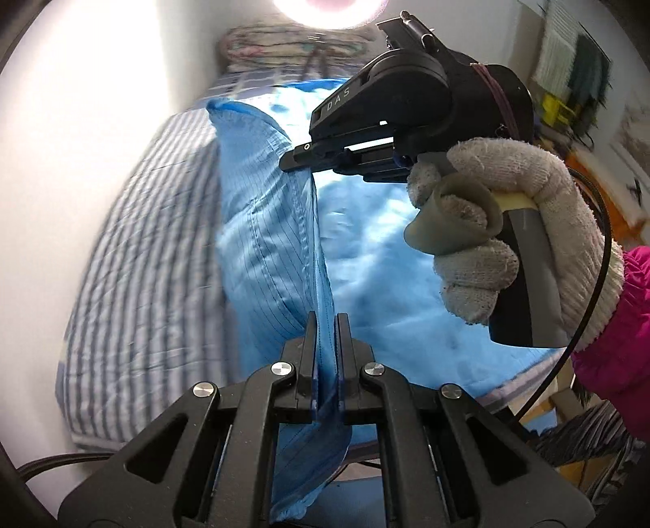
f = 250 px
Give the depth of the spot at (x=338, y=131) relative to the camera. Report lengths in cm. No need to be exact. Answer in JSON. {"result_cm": 13}
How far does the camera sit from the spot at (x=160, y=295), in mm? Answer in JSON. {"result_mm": 222}
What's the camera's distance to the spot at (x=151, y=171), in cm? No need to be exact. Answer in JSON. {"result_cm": 36}
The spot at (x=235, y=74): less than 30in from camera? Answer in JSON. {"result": false}
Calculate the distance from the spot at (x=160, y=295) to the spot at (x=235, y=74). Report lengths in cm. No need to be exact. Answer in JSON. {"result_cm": 117}
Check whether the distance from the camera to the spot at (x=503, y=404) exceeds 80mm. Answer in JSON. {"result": true}
